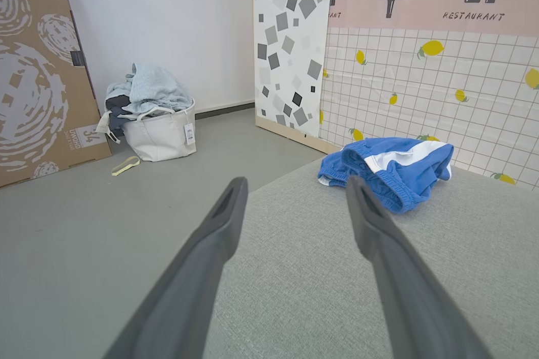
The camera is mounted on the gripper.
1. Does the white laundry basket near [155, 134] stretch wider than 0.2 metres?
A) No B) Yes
B)
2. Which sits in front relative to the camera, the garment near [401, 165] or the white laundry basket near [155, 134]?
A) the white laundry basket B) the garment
B)
